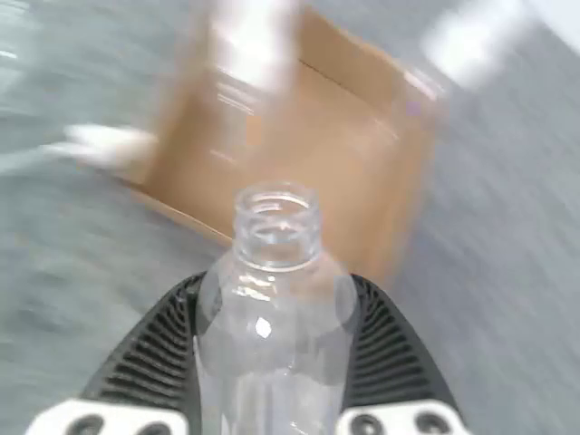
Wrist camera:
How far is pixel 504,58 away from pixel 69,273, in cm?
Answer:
My estimate is 39.9 cm.
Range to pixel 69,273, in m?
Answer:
Approximately 0.254 m.
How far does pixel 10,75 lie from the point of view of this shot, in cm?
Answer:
Around 26.1 cm.
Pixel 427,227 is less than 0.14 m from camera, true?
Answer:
no
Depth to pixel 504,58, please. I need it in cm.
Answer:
About 37.9 cm.
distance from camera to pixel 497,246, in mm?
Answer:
Its depth is about 330 mm.
